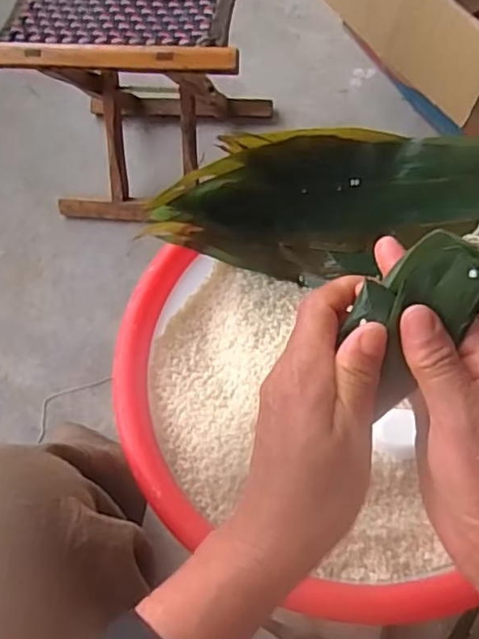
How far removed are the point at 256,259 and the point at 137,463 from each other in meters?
0.216

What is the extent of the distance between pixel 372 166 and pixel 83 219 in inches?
24.18

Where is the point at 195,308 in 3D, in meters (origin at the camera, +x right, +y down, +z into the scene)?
(-0.039, -0.010, 0.559)

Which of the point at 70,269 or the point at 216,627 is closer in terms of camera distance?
the point at 216,627

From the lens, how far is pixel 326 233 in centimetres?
56.9

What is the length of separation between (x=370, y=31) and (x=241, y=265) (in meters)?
0.621

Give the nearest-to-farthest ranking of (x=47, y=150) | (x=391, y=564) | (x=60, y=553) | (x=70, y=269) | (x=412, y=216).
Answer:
(x=60, y=553) → (x=391, y=564) → (x=412, y=216) → (x=70, y=269) → (x=47, y=150)

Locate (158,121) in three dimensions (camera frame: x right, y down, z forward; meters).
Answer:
(-0.150, -0.368, 1.138)

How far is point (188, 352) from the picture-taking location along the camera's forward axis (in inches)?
20.74

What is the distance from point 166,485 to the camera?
454 mm

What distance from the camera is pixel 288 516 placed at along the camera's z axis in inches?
10.79

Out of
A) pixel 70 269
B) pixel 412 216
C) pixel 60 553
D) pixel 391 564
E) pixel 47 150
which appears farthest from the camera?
pixel 47 150

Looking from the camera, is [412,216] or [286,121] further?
[286,121]

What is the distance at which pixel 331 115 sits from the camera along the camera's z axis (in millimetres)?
1103

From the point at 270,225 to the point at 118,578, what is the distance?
33.6 cm

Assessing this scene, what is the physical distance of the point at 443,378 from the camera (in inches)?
10.94

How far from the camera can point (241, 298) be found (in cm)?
54.5

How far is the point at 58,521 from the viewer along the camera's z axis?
32.2cm

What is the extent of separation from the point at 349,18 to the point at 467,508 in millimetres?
957

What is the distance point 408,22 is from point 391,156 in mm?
470

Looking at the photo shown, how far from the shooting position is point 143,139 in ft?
3.661

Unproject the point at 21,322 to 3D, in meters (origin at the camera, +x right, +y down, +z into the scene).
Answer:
(-0.338, 0.005, 0.960)

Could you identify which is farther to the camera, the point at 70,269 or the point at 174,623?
the point at 70,269
